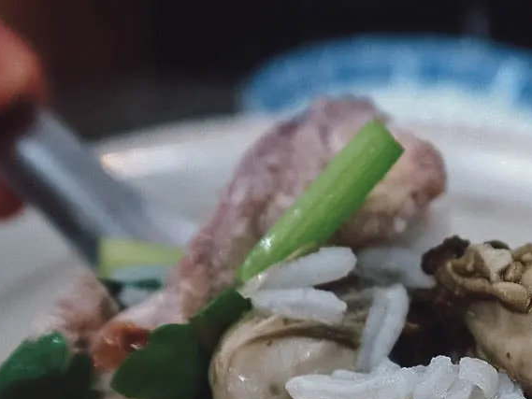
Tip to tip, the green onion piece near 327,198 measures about 1 inch.
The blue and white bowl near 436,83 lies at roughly 15 inches from the camera.
